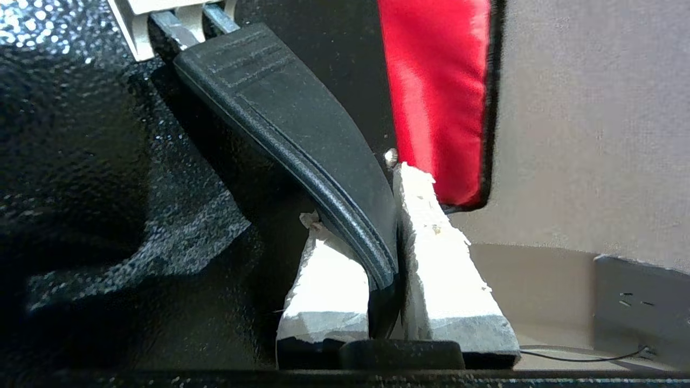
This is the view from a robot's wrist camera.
The estimated depth of point column 614, row 23 from the camera is 201 mm.
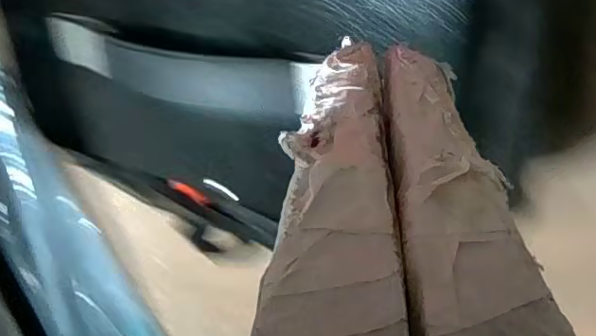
The estimated depth of point column 120, row 15 from the camera is 306 mm.
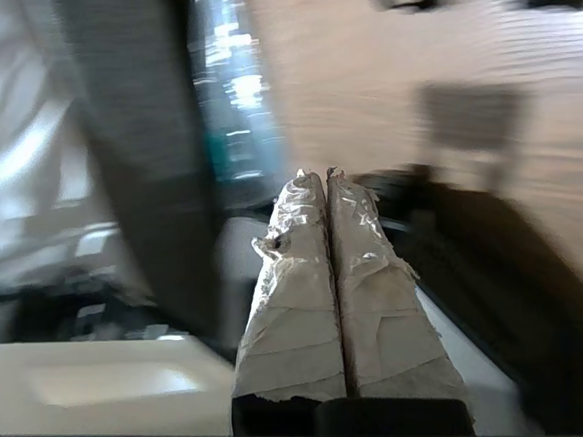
The estimated depth of point column 457, row 220 from the camera is 649 mm.
